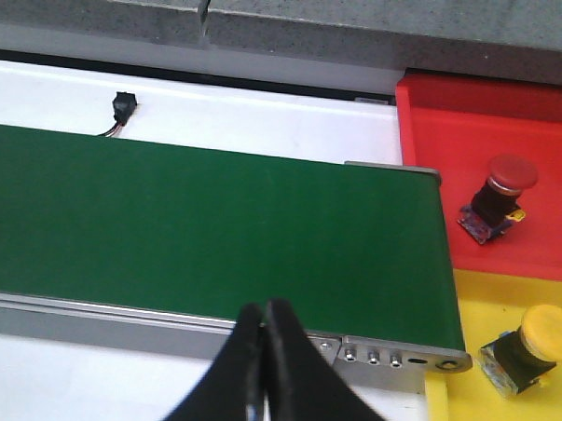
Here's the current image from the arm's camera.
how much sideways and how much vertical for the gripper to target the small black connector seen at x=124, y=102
left 15.3 cm, up 0.8 cm
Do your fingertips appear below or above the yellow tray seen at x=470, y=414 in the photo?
above
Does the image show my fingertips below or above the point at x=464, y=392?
above
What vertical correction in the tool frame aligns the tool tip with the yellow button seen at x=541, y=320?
down 9.3 cm
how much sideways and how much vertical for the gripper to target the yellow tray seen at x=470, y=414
right 14.2 cm, down 17.5 cm
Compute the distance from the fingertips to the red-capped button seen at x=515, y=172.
32.5 cm
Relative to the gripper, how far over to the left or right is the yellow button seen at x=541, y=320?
right 17.1 cm
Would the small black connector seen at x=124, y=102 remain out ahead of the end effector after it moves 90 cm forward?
nope
